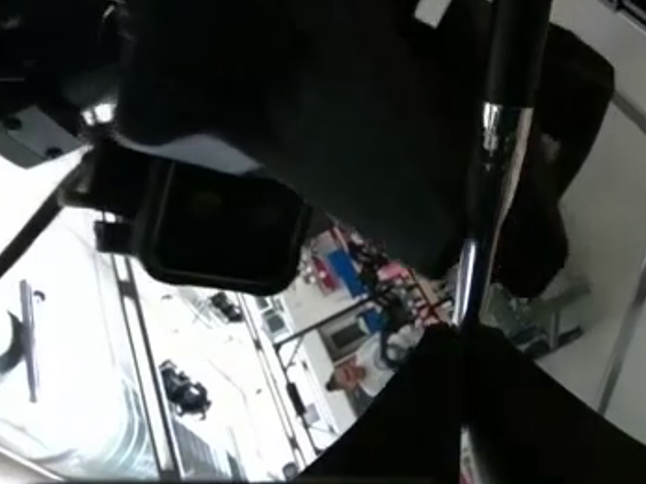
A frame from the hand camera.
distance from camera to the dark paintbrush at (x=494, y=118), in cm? 8.5 centimeters.
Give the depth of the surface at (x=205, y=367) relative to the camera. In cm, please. That's 432.0 centimeters.
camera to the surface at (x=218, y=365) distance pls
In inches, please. 169.7 inches.
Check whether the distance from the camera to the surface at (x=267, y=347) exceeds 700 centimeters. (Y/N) N
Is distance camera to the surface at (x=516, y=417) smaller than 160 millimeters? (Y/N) Y
